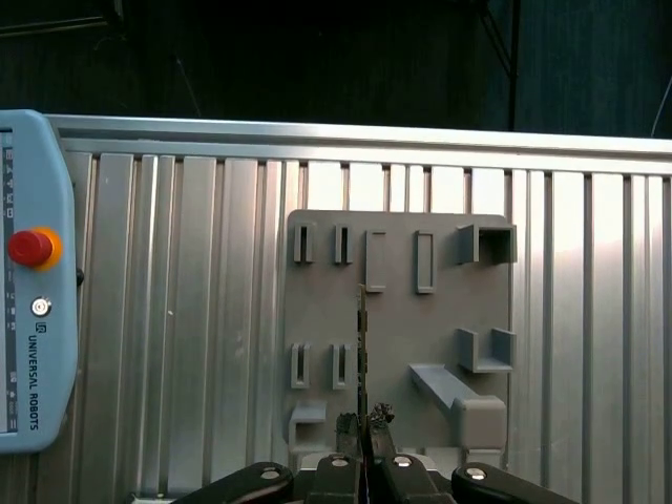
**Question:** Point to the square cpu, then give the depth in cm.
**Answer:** not in this picture

